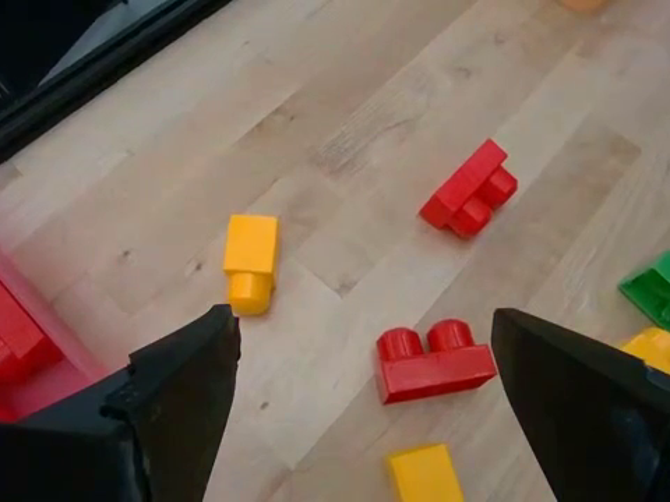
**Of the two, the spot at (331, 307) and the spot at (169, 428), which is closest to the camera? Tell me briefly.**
Should be the spot at (169, 428).

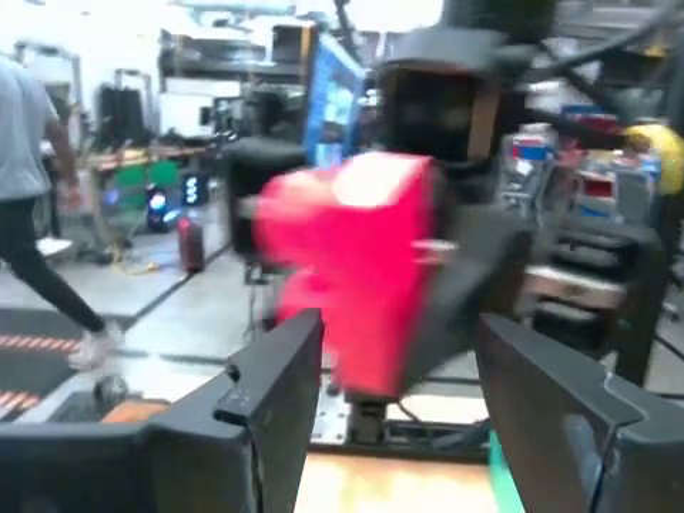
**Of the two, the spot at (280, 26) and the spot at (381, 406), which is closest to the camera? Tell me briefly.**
Should be the spot at (381, 406).

